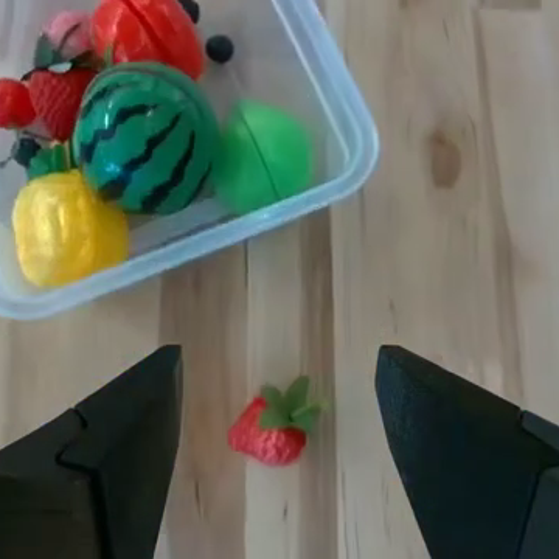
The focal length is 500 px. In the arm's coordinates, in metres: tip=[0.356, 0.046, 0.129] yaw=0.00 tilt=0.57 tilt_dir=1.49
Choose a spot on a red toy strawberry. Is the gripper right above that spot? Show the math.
Red toy strawberry: pixel (266, 435)
Going straight down, the gripper lands at: (250, 385)
Gap right in the image ≈ 0.006 m
Gap up in the image ≈ -0.022 m
Image right, in the arm's axes = (cos(yaw), sin(yaw)) = (cos(0.00), sin(0.00)) = (1.000, 0.000)
Image up, in the arm's axes = (-sin(yaw), cos(yaw)) = (0.000, 1.000)
Move = gap right * image right + gap up * image up = 0.006 * (1.000, 0.000) + (-0.022) * (0.000, 1.000) = (0.006, -0.022) m
New position = tip + move = (0.356, 0.046) + (0.006, -0.022) = (0.362, 0.024) m
Distance to move = sqrt(0.006^2 + (-0.022)^2) = 0.023 m
Lined up (within 0.02 m)? 0.023 >= 0.02, so no
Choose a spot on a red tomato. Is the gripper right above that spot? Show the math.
Red tomato: pixel (142, 28)
Going straight down, the gripper lands at: (250, 385)
Gap right in the image ≈ -0.052 m
Gap up in the image ≈ 0.158 m
Image right, in the arm's axes = (cos(yaw), sin(yaw)) = (cos(0.00), sin(0.00)) = (1.000, 0.000)
Image up, in the arm's axes = (-sin(yaw), cos(yaw)) = (0.000, 1.000)
Move = gap right * image right + gap up * image up = -0.052 * (1.000, 0.000) + 0.158 * (0.000, 1.000) = (-0.052, 0.158) m
New position = tip + move = (0.356, 0.046) + (-0.052, 0.158) = (0.304, 0.204) m
Distance to move = sqrt((-0.052)^2 + 0.158^2) = 0.166 m
Lined up (within 0.02 m)? 0.166 >= 0.02, so no
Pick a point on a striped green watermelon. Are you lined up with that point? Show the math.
Striped green watermelon: pixel (145, 145)
Going straight down, the gripper lands at: (250, 385)
Gap right in the image ≈ -0.046 m
Gap up in the image ≈ 0.095 m
Image right, in the arm's axes = (cos(yaw), sin(yaw)) = (cos(0.00), sin(0.00)) = (1.000, 0.000)
Image up, in the arm's axes = (-sin(yaw), cos(yaw)) = (0.000, 1.000)
Move = gap right * image right + gap up * image up = -0.046 * (1.000, 0.000) + 0.095 * (0.000, 1.000) = (-0.046, 0.095) m
New position = tip + move = (0.356, 0.046) + (-0.046, 0.095) = (0.310, 0.141) m
Distance to move = sqrt((-0.046)^2 + 0.095^2) = 0.106 m
Lined up (within 0.02 m)? 0.106 >= 0.02, so no
